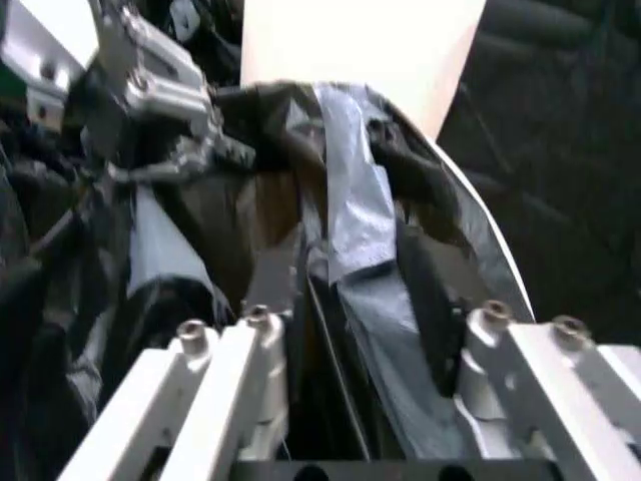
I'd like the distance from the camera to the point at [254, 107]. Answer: Roughly 18.1 cm.
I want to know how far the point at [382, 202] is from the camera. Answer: Roughly 13.5 cm.
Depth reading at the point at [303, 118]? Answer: Roughly 17.3 cm.
